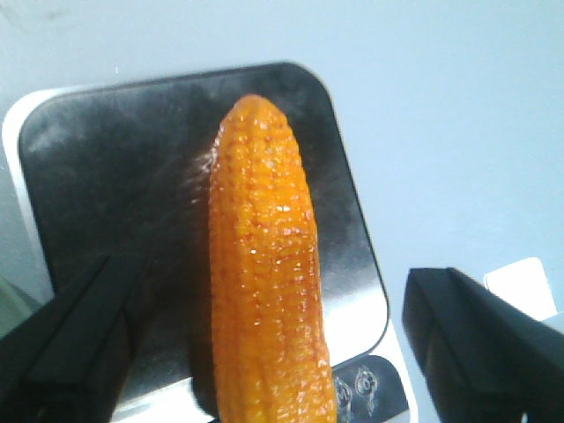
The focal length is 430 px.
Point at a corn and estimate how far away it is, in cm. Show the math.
Location: (273, 374)
Edges: (211, 267), (317, 256)
Span in the image = sqrt((317 - 211)**2 + (267 - 256)**2) = 107 px
True span ~ 3.9 cm
Distance from the camera = focal length * true span / span in the image = 430 * 3.9 / 107 = 15.7 cm
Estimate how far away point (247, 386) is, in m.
0.14
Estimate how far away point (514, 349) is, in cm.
7.5
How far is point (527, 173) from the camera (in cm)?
30.5
